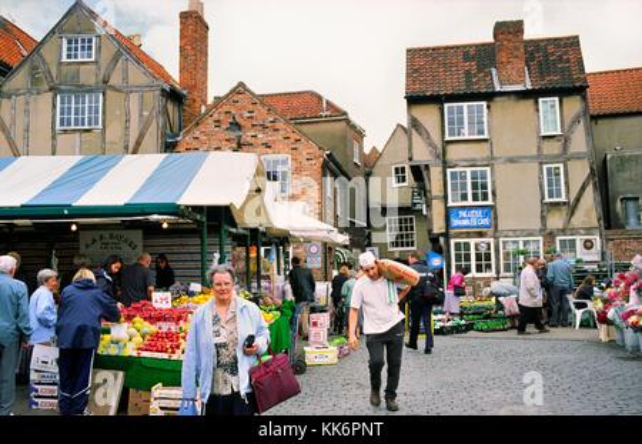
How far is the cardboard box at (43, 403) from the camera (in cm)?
766.0
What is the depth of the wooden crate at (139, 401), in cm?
728.5
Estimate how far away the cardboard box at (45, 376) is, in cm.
771.1
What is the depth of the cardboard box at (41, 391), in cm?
770.3
